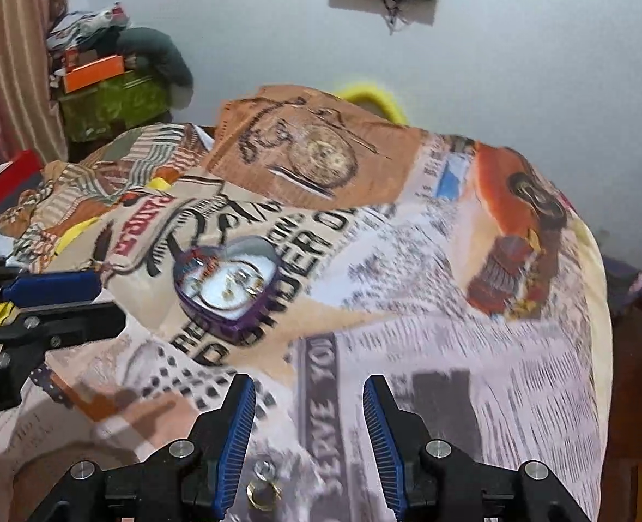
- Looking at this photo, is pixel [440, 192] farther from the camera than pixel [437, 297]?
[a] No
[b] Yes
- b
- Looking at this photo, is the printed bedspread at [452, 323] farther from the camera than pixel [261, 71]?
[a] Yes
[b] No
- b
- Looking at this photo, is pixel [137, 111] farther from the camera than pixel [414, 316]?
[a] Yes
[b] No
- a
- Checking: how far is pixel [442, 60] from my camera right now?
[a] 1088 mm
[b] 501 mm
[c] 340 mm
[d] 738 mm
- a
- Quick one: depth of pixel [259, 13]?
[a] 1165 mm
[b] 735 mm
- a
